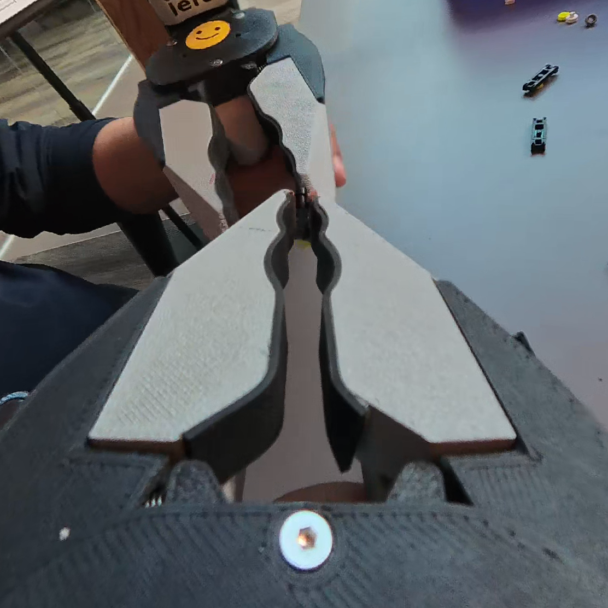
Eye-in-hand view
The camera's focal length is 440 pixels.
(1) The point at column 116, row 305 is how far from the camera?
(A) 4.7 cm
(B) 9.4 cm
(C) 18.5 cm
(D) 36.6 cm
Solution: (D)
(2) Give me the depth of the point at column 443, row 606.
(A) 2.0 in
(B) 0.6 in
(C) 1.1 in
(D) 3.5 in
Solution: (A)
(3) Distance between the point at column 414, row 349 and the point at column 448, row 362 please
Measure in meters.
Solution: 0.006 m
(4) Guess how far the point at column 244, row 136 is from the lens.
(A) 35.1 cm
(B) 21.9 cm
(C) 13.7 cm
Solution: (B)
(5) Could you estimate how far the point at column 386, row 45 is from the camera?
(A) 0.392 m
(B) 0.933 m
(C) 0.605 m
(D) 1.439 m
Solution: (A)
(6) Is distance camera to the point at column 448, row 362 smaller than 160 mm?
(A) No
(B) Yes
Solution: (B)
